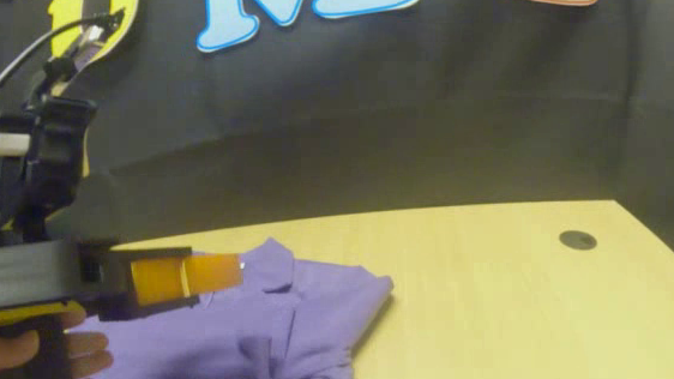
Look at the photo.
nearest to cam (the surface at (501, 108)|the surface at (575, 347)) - the surface at (575, 347)
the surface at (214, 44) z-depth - 588 millimeters
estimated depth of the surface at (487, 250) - 462 millimeters
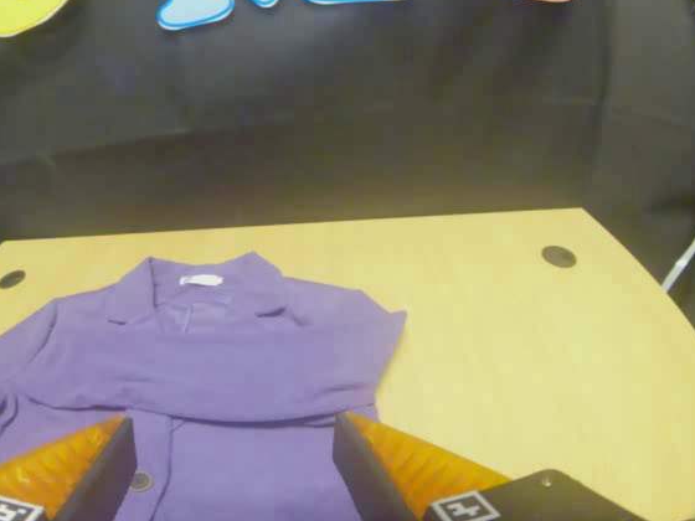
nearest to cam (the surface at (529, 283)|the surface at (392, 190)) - the surface at (529, 283)
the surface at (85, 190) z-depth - 571 millimeters
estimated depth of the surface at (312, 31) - 437 millimeters
